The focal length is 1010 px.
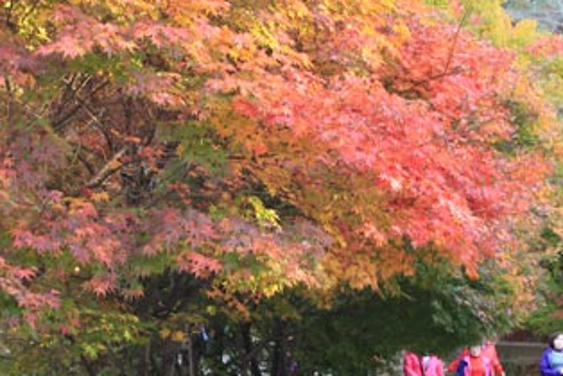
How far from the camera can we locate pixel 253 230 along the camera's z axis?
5893 mm

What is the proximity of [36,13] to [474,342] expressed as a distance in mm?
6979

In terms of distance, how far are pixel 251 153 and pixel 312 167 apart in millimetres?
392

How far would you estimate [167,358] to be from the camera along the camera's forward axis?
878 centimetres

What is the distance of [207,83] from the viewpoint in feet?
18.8

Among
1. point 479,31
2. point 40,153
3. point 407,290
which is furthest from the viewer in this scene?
point 479,31

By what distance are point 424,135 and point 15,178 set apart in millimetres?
2691

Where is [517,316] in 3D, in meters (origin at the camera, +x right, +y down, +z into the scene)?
(3.24, 1.76, 13.80)

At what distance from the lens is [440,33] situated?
8978 mm

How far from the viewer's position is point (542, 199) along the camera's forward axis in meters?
12.3

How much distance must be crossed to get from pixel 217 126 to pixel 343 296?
186 inches

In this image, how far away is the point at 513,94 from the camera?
397 inches

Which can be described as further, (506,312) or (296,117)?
(506,312)

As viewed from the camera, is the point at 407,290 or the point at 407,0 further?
the point at 407,290

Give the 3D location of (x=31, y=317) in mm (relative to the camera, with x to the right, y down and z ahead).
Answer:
(-1235, 643, 5030)

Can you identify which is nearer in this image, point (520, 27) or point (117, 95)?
point (117, 95)

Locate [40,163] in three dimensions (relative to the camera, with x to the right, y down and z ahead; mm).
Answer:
(-1410, -141, 5978)

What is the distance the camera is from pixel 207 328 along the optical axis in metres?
11.2

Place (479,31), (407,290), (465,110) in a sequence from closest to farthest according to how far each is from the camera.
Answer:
(465,110) → (407,290) → (479,31)

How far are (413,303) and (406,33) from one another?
11.5 feet

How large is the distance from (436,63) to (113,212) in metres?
3.62

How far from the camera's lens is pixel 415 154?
6572 mm

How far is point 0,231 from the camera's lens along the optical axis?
5.34 meters
